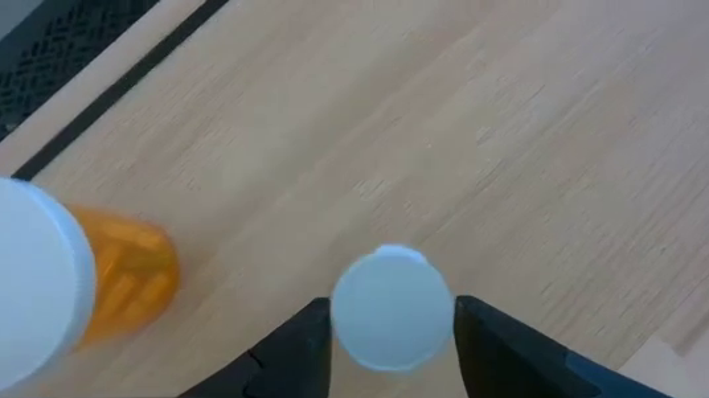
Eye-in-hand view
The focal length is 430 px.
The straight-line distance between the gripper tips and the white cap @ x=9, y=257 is 3 inches.
